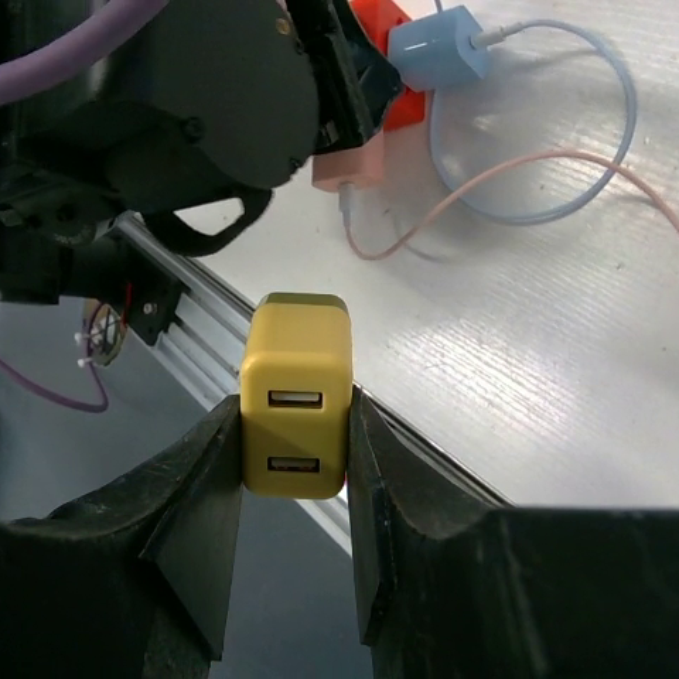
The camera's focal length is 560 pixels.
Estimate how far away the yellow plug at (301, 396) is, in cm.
13.2
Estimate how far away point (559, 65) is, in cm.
29.6
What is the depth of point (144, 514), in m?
0.073
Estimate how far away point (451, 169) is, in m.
0.337
